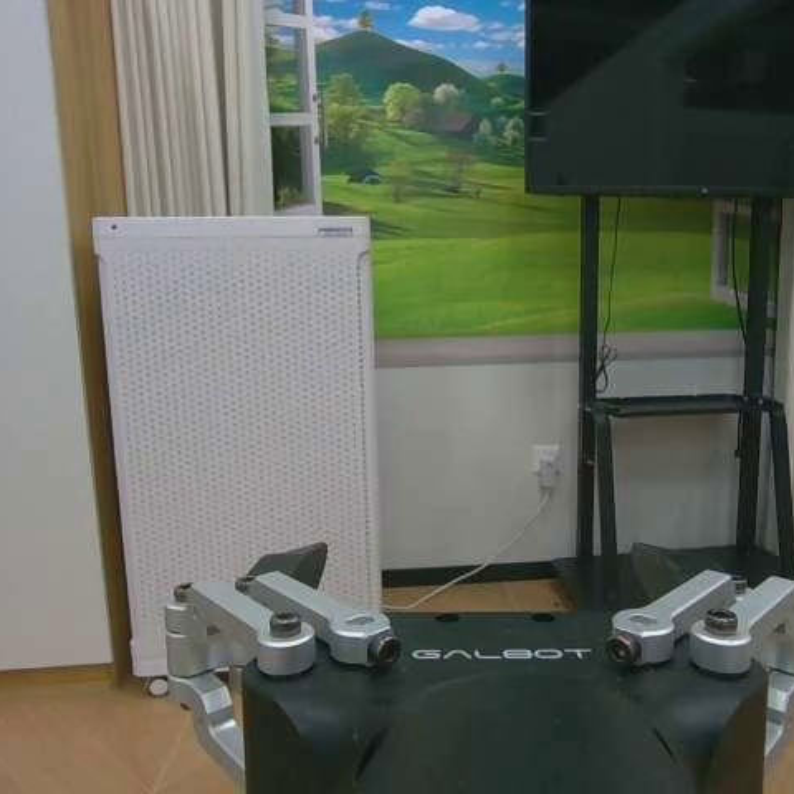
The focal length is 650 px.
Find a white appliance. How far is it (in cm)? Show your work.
Pixel: (239, 437)
Edges: (115, 447), (376, 436)
Apparent size = sqrt((376 - 115)^2 + (447 - 436)^2) = 261 px
True size: about 55.6 cm
Depth = focal length * true size / apparent size = 650 * 55.6 / 261 = 138.5 cm
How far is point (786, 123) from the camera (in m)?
1.689
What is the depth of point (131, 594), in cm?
143.7
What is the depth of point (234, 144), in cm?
164.3
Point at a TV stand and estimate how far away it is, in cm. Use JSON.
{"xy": [680, 406], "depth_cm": 176.9}
